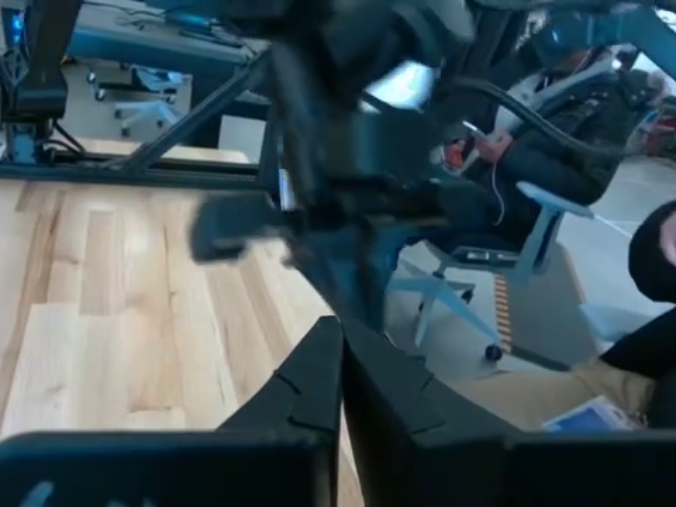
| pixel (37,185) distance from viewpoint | 0.61 metres |
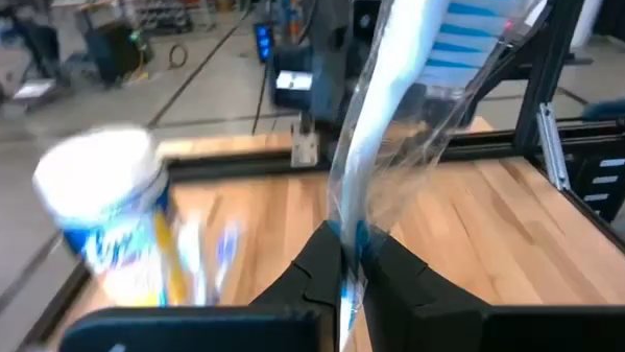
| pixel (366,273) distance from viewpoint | 0.09 metres |
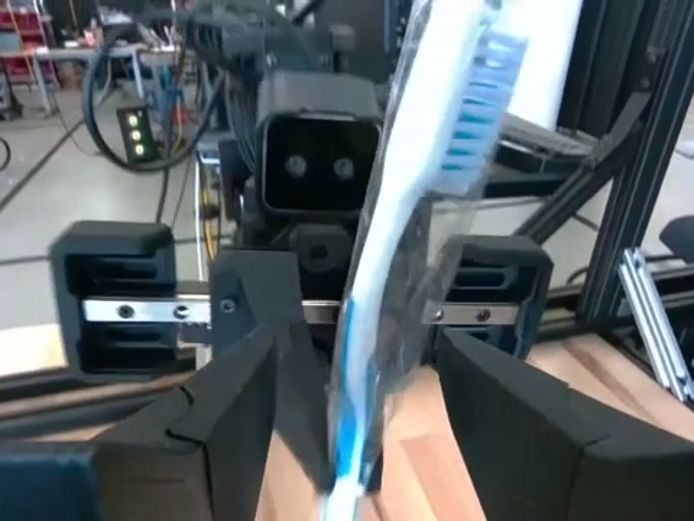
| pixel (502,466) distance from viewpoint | 0.08 metres |
